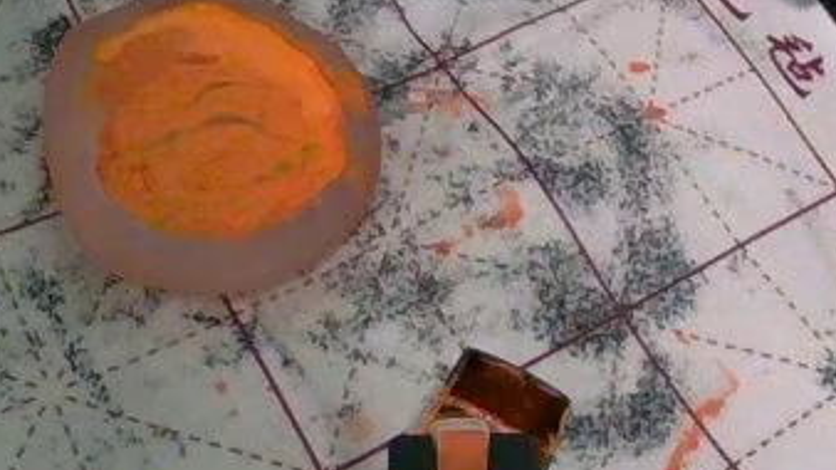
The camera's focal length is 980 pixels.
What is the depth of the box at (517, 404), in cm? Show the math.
Real size ≈ 2.9 cm
Opposite edges: (449, 386), (566, 417)
Apparent size = √((566 - 449)² + (417 - 386)²) = 121 px
Distance = focal length × real size / apparent size = 980 × 2.9 / 121 = 23.5 cm
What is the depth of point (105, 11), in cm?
31.0
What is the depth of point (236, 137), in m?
0.274
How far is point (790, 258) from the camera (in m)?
0.300
